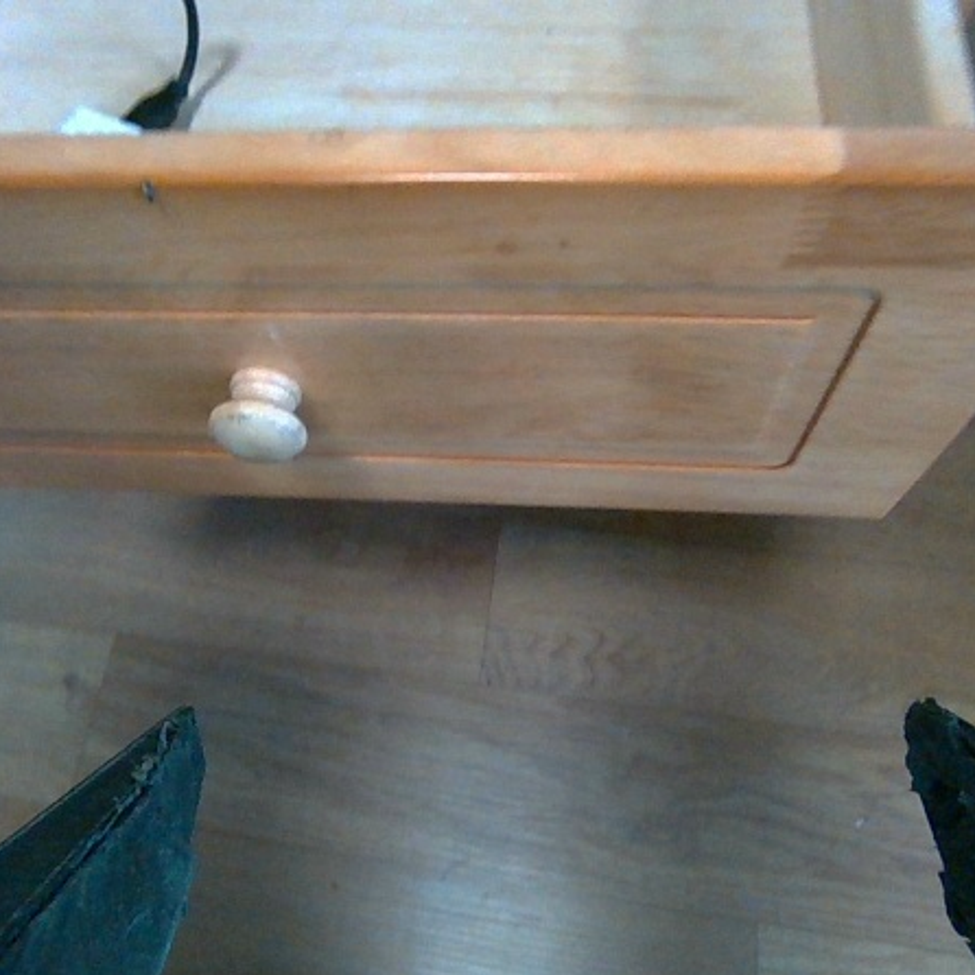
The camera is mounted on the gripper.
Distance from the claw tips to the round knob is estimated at 14.2 centimeters.
